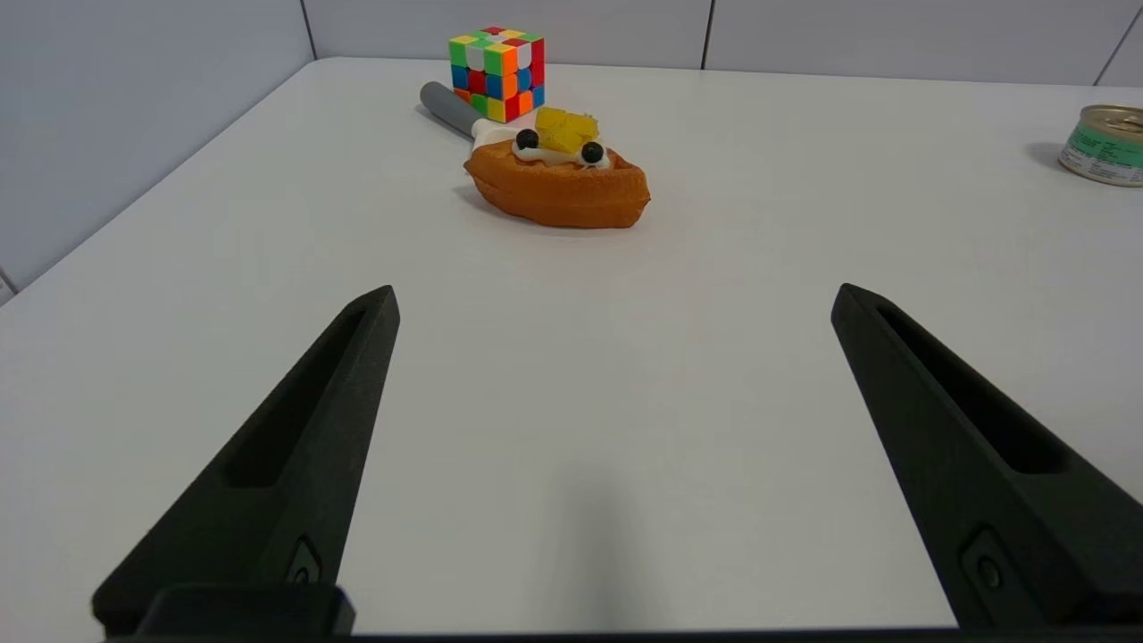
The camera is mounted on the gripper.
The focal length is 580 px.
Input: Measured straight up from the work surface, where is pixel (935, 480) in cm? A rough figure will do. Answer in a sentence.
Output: Measured up from the work surface, pixel (935, 480) is at 11 centimeters.
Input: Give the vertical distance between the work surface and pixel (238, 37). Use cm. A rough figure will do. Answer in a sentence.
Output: Relative to the work surface, the height of pixel (238, 37) is 5 centimeters.
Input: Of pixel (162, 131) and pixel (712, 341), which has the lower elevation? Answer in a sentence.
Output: Of pixel (162, 131) and pixel (712, 341), pixel (712, 341) is lower.
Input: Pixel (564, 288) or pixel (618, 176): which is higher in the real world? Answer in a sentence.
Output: The one that's higher is pixel (618, 176).
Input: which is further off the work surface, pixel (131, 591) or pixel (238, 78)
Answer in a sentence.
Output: Of pixel (131, 591) and pixel (238, 78), pixel (131, 591) is higher.
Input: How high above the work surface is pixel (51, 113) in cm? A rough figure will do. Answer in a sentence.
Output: Relative to the work surface, the height of pixel (51, 113) is 6 centimeters.
